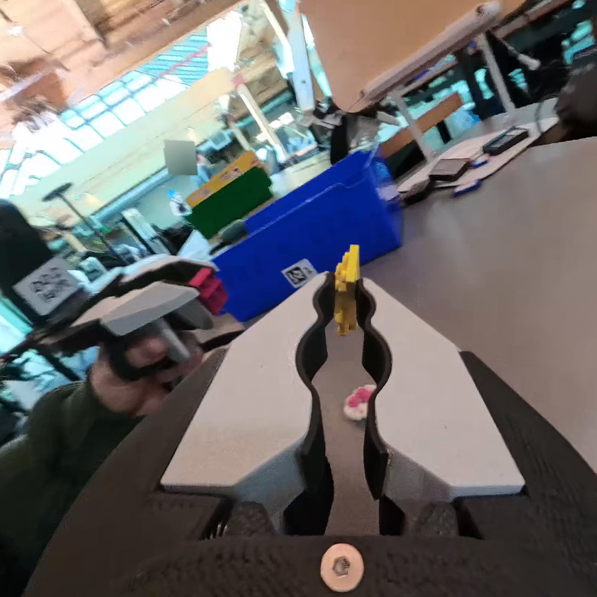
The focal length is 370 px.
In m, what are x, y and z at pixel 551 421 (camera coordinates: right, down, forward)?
(0.119, 0.057, 0.155)

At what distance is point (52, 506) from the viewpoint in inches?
13.11

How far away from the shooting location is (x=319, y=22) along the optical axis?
60.1cm

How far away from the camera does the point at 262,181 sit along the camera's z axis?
3.884 ft

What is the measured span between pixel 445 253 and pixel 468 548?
33.9cm

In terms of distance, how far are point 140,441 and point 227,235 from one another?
2.199ft

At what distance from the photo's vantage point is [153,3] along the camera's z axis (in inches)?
209.43

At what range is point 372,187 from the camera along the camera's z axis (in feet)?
1.318

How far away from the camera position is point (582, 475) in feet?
0.190

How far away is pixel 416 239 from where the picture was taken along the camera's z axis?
43.1 centimetres

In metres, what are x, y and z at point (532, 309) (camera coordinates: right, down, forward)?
(0.153, 0.007, 0.220)

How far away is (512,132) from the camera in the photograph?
19.50 inches

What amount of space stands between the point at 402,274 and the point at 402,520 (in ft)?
0.833

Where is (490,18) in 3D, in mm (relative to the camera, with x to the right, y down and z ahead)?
(230, -330, 419)

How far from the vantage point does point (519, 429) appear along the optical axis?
2.66 inches
